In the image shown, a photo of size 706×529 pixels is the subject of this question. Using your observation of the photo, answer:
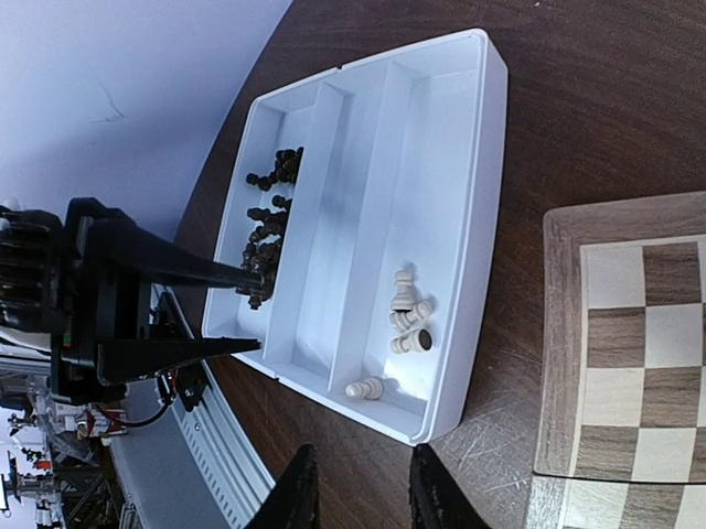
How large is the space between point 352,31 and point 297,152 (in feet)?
0.517

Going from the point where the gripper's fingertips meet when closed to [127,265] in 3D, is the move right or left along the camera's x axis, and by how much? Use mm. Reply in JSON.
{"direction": "left", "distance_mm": 108}

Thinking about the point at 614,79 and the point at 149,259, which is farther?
the point at 614,79

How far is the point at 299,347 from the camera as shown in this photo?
0.321 metres

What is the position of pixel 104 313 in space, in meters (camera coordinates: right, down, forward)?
(-0.116, 0.024, 0.143)

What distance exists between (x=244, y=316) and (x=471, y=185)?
277 mm

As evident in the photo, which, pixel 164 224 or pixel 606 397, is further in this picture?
pixel 164 224

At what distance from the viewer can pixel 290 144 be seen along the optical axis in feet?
1.252

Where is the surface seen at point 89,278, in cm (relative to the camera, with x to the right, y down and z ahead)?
(-12.2, 0.8, 14.0)

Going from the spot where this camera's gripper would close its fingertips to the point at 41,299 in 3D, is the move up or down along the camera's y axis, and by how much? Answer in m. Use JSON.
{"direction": "up", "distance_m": 0.044}

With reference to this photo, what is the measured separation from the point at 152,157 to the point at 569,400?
618 mm

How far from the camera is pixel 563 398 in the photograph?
6.38 inches

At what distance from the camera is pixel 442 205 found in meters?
0.254

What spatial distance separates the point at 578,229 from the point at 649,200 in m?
0.043

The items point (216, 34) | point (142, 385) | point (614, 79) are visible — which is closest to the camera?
point (614, 79)

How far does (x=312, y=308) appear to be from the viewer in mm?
319

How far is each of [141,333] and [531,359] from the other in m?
0.227

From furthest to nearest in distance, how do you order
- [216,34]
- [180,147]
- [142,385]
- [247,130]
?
[142,385] → [180,147] → [216,34] → [247,130]

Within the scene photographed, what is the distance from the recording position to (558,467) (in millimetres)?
154

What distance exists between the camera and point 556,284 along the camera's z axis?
17.6cm

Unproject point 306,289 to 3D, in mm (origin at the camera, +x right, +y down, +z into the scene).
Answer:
(-46, 25, 328)

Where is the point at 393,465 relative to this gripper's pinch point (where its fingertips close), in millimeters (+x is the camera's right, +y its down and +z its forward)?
(24, 94, 153)

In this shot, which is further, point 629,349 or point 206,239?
point 206,239

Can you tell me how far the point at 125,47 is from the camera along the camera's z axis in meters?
0.406

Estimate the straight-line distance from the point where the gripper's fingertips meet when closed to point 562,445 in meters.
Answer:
0.127

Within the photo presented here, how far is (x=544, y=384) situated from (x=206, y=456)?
1.356ft

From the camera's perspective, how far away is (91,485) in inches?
94.83
